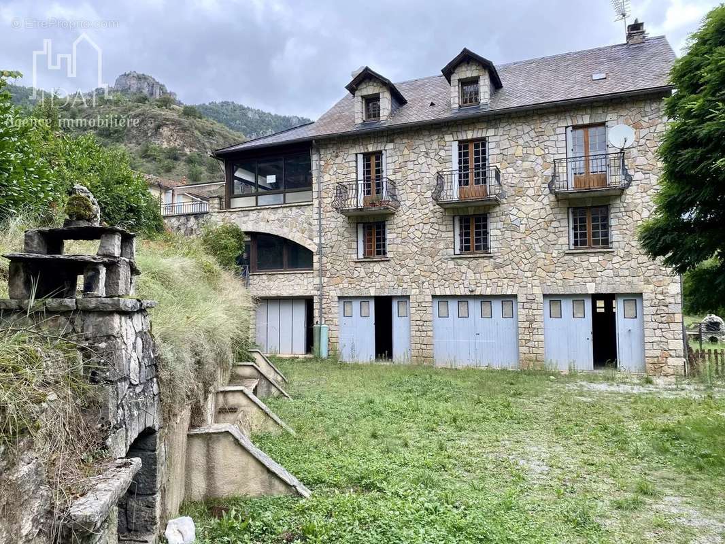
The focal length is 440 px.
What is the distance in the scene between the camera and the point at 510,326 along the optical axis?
1359 cm

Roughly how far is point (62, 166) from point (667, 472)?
495 inches

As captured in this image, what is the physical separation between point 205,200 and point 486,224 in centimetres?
1408

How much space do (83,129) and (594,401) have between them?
164 feet

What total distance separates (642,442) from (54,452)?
7.07 meters

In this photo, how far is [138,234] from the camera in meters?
10.7

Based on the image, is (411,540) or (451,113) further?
(451,113)

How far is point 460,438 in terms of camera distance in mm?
6512

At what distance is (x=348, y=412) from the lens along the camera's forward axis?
7711 millimetres

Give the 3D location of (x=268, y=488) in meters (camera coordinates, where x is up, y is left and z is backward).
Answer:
(-2.23, 0.96, -4.51)

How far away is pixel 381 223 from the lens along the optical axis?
1519cm

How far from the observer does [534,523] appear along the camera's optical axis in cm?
396

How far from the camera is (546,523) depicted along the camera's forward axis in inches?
157

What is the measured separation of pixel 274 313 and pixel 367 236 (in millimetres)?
4670

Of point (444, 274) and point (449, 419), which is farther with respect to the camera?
point (444, 274)

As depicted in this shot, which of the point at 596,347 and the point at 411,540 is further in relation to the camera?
the point at 596,347

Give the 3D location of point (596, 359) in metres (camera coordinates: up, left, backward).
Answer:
(-2.96, -7.91, -14.82)

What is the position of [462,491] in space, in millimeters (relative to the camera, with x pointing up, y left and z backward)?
(-2296, -1047, -4570)

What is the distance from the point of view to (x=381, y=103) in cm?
1545

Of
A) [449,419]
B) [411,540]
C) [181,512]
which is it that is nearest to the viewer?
[411,540]

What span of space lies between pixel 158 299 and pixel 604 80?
14191mm

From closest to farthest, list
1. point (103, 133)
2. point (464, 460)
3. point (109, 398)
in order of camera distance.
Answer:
point (109, 398), point (464, 460), point (103, 133)

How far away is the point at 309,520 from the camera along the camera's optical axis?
13.0 feet
